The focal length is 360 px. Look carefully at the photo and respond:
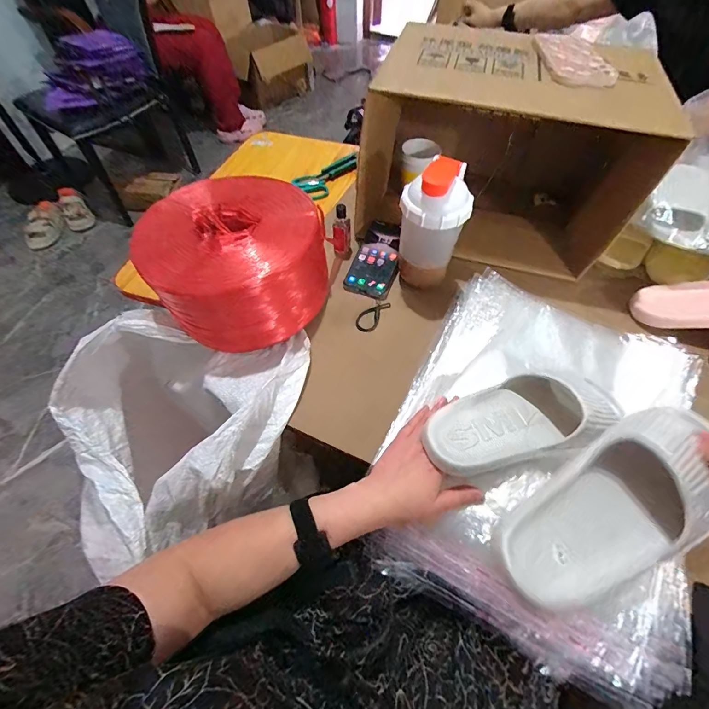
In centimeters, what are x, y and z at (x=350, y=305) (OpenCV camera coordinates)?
(-0.7, -8.1, 58.6)

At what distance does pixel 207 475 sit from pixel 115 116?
1758 millimetres

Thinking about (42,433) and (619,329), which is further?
(42,433)

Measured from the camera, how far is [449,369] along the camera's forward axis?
50.3 centimetres

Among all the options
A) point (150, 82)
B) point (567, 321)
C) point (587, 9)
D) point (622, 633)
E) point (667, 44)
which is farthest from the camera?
point (150, 82)

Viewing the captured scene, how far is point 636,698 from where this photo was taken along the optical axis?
0.345 m

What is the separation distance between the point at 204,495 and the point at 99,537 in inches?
9.61

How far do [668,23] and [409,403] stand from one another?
1.237m

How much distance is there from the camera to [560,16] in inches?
42.07

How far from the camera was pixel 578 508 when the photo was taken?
34.5cm

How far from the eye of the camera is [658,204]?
1.824ft

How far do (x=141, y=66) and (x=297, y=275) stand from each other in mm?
1792

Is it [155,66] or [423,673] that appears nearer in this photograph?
[423,673]

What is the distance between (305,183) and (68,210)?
1374 millimetres

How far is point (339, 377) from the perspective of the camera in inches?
21.37

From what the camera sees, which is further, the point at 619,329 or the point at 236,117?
the point at 236,117

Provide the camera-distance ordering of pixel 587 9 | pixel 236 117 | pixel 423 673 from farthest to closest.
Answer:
pixel 236 117 → pixel 587 9 → pixel 423 673

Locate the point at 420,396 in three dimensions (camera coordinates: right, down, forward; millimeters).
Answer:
(90, 57, 488)

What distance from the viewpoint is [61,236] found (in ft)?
5.175

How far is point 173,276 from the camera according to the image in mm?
492

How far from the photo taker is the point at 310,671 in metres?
0.349

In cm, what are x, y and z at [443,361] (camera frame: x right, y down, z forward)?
(12.5, 1.0, 50.6)

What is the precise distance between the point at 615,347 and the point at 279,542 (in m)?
0.518
